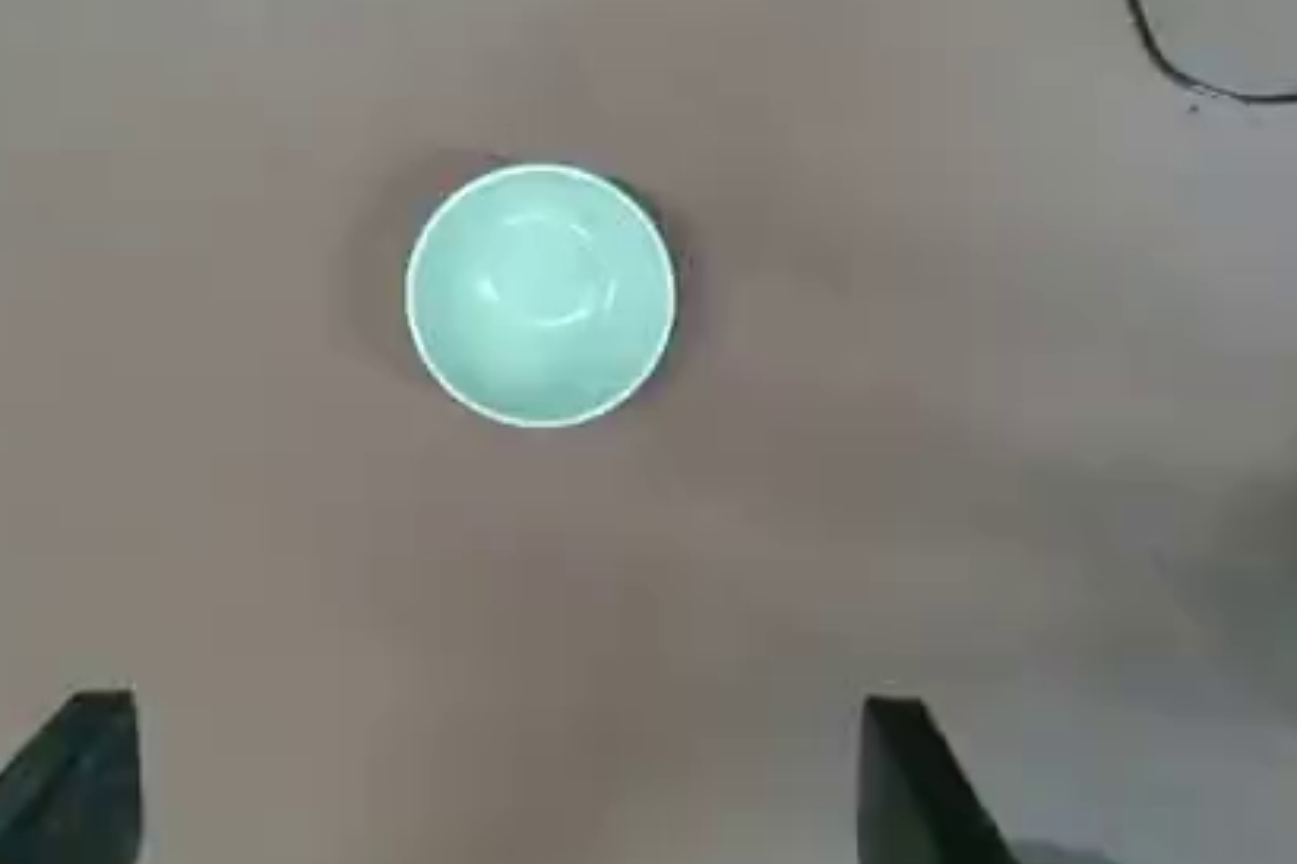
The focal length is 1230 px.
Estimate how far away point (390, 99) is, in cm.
58.6
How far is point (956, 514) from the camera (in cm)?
62.9
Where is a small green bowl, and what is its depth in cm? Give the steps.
Position in the image: (542, 289)
Edges: (406, 297), (678, 297)
Size in pixels = 678 − 406 = 272 px
Physical size ≈ 12.9 cm
Depth = focal length × physical size / size in pixels = 1230 × 12.9 / 272 = 58.3 cm
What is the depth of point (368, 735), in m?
0.655
